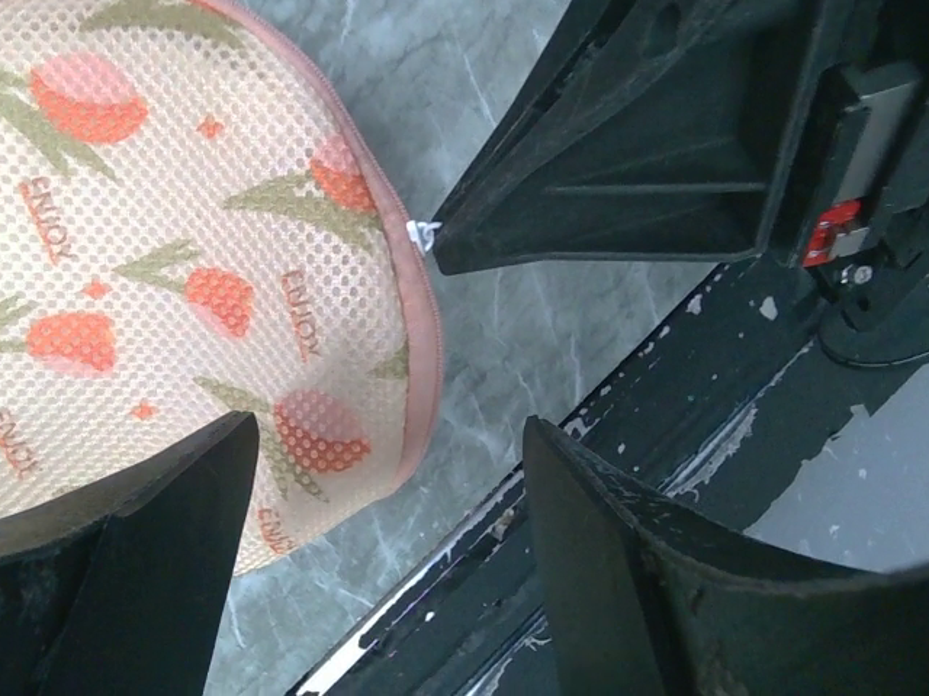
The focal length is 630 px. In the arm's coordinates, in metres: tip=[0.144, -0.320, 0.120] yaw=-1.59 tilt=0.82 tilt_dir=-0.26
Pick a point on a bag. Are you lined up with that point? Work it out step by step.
Bag: at (111, 254)
Spot straight below the gripper: (372, 407)
Gap right in the picture ≈ -0.068 m
Gap up in the picture ≈ 0.041 m
Picture right, in the arm's axes = (cos(yaw), sin(yaw)) = (cos(-1.59), sin(-1.59)) = (-0.019, -1.000)
Picture up, in the arm's axes = (-sin(yaw), cos(yaw)) = (1.000, -0.019)
Move = gap right × picture right + gap up × picture up = -0.068 × (-0.019, -1.000) + 0.041 × (1.000, -0.019) = (0.042, 0.067) m
Goal = tip + move = (0.144, -0.320) + (0.042, 0.067) = (0.186, -0.253) m
Distance to move = √(0.042² + 0.067²) = 0.079 m
Lined up (within 0.02 m)? 0.079 ≥ 0.02, so no
